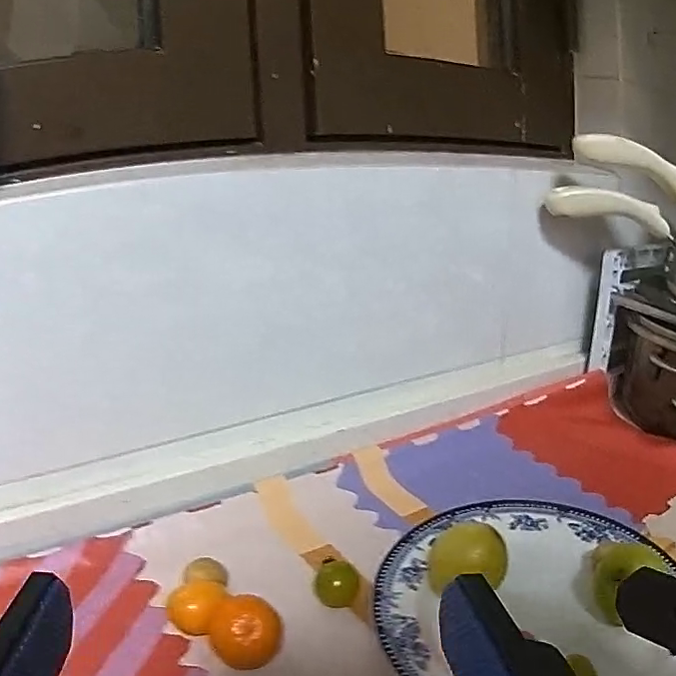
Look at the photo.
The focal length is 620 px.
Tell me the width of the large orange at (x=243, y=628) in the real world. Side to side, the width of the large orange at (x=243, y=628) is about 4.0 cm.
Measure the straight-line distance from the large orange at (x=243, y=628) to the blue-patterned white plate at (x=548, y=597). Measured point to point, the large orange at (x=243, y=628) and the blue-patterned white plate at (x=548, y=597) are 19.5 cm apart.
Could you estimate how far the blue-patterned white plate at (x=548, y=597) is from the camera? The blue-patterned white plate at (x=548, y=597) has a depth from the camera of 34.6 cm.
